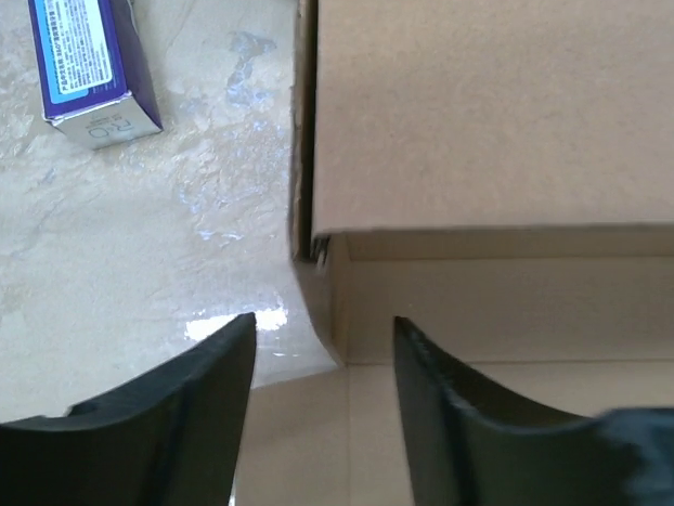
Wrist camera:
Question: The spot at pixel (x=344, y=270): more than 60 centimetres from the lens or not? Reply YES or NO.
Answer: NO

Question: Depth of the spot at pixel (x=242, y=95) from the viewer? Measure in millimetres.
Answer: 274 millimetres

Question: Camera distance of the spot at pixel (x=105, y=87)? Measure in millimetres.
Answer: 234 millimetres

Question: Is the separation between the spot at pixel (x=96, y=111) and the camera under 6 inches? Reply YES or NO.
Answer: NO

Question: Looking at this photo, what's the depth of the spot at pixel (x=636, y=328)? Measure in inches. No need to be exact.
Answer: 9 inches

